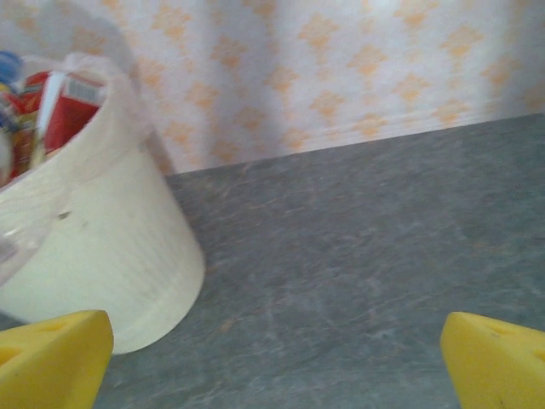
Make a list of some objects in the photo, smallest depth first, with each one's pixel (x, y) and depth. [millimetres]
1. clear plastic bag: [30, 204]; 266 mm
2. white trash bin: [97, 225]; 321 mm

